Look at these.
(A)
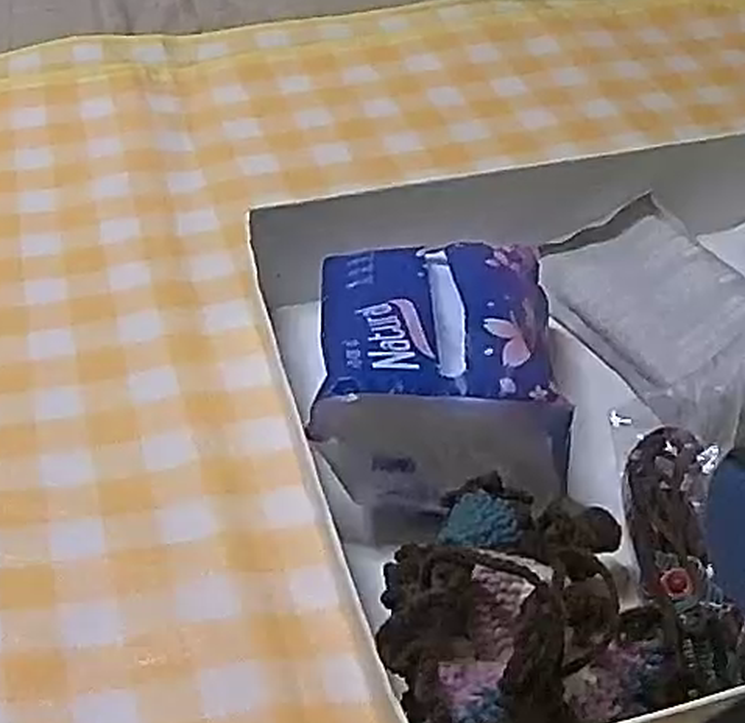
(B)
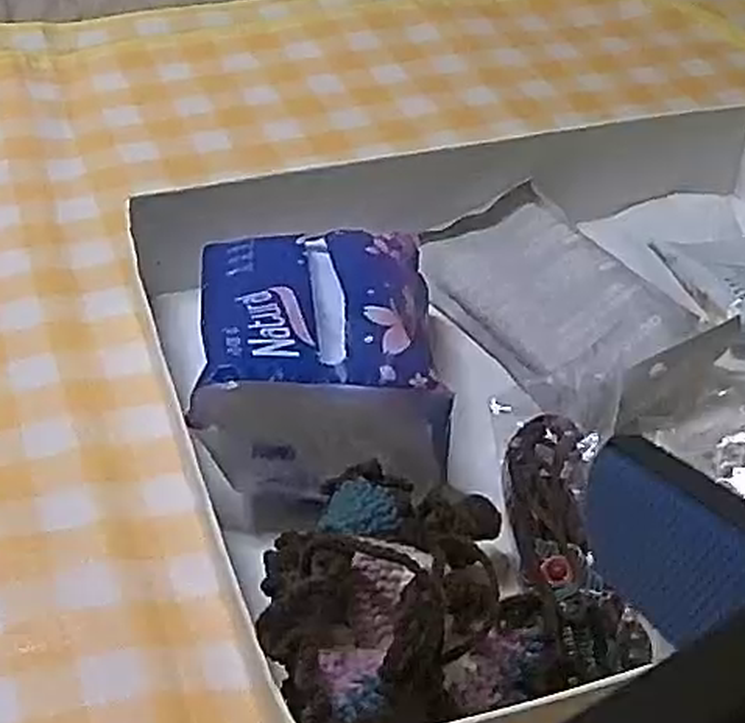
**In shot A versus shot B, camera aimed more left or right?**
left

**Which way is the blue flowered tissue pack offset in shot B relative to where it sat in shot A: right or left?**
left

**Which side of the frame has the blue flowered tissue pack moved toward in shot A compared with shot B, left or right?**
right

